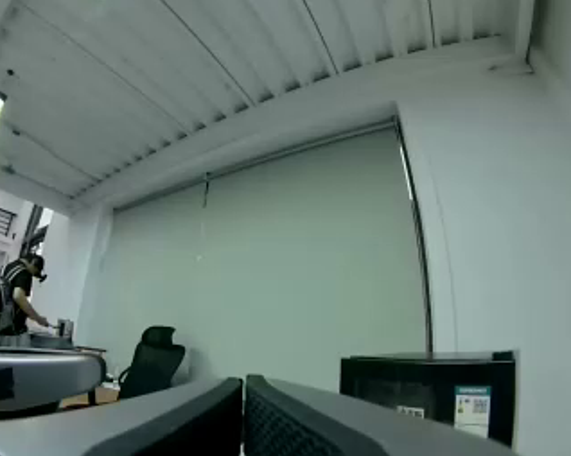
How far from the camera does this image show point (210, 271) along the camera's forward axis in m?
2.225

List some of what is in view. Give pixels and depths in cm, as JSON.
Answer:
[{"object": "fridge", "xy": [430, 394], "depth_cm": 46.4}]

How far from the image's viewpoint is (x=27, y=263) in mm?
1828

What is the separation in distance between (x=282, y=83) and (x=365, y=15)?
80.5 cm

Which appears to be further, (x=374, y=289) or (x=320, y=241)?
(x=320, y=241)

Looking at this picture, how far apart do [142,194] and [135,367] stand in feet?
6.669

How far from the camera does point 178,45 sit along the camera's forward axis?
5.447 feet

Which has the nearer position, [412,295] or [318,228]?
[412,295]

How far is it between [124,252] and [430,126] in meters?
3.286

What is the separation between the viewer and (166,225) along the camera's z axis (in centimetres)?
271.0

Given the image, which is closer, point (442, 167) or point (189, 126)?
point (442, 167)

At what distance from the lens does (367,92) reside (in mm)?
1837

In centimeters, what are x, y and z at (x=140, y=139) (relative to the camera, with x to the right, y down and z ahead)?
(-151.9, -97.8, 257.4)

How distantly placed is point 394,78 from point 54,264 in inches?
199.93

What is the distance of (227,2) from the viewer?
1401mm

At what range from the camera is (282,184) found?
7.214ft

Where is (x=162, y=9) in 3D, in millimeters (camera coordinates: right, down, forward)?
(-746, -1438, 1382)

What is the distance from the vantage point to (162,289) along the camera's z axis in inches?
94.87
